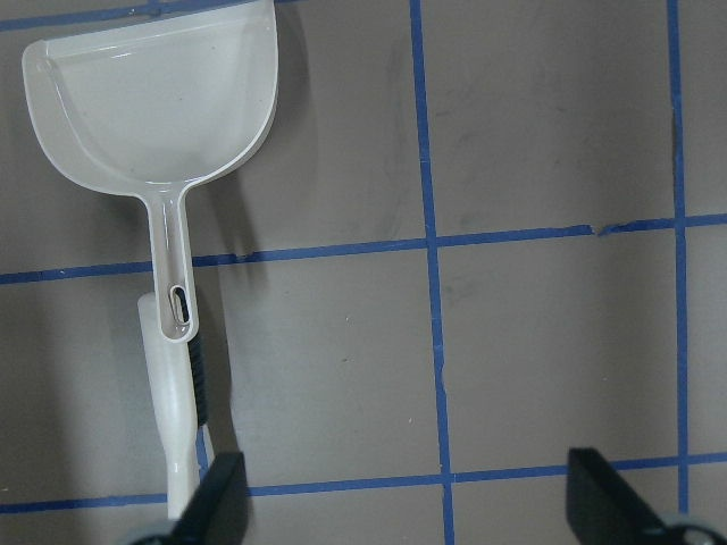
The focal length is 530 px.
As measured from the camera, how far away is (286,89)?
0.491 m

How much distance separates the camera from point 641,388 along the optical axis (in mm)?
516

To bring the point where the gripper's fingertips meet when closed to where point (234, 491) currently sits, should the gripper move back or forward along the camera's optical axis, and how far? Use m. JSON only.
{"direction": "back", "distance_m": 0.026}

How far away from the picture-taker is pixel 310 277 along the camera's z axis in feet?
1.671

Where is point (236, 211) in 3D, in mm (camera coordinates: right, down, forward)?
(-123, -60, 504)

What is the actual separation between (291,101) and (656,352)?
0.426 metres

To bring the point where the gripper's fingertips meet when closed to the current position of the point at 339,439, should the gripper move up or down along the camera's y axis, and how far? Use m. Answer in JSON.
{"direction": "down", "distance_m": 0.108}

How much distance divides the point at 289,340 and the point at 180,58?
0.928 ft

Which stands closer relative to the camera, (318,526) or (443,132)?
(443,132)

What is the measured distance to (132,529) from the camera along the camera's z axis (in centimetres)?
53.9

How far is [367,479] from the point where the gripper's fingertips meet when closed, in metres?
0.398

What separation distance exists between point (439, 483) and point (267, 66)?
0.434m

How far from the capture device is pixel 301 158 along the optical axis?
49.8cm

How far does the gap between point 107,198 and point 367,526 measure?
1.357 feet

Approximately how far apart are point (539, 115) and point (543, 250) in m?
0.126

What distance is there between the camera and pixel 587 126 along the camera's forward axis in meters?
0.491

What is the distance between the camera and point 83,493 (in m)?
0.535

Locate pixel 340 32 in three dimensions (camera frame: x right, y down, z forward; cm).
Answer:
(-2.3, -22.3, 48.5)

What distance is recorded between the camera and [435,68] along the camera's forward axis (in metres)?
0.487

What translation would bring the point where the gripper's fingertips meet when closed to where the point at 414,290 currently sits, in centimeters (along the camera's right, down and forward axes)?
(3.5, -4.2, 34.9)

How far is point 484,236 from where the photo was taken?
1.649ft

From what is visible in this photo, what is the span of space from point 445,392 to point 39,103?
45.8 centimetres

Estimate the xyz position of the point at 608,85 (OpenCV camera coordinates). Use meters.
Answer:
(0.225, -0.175, 0.486)

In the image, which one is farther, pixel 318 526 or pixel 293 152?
pixel 318 526
